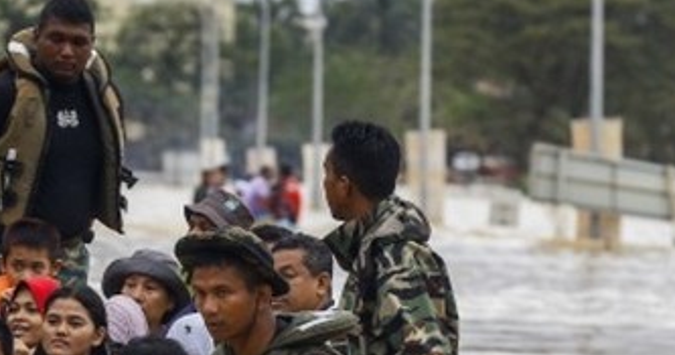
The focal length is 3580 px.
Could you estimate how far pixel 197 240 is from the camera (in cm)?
913

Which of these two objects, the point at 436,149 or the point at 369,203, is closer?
the point at 369,203

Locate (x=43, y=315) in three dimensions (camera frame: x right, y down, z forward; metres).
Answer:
(-1.07, 0.50, 12.98)

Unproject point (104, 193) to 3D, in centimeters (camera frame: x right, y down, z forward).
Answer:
(-94, 6, 1439)

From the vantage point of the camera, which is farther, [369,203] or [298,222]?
[298,222]

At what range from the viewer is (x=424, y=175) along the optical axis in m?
69.6

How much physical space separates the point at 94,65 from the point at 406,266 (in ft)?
13.1

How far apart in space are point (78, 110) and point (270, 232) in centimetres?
297

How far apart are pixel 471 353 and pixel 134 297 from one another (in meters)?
12.6

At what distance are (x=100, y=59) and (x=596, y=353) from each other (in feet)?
41.4

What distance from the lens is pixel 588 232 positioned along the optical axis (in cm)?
5968

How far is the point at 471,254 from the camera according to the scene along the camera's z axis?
51500mm

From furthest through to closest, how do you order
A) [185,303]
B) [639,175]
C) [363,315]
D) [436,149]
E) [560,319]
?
[436,149] → [639,175] → [560,319] → [185,303] → [363,315]

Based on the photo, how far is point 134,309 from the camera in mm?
13449

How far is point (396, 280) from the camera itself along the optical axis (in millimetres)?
10507

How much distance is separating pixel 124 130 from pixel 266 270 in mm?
5668

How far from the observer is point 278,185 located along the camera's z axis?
60086 millimetres

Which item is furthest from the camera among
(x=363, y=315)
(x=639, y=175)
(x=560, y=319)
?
(x=639, y=175)

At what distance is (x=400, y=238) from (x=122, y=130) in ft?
13.5

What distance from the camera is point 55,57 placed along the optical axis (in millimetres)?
13851

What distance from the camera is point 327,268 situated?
36.0ft

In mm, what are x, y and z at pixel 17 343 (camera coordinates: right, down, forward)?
(-1200, 623, 13388)

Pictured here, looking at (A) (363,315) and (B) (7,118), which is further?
(B) (7,118)
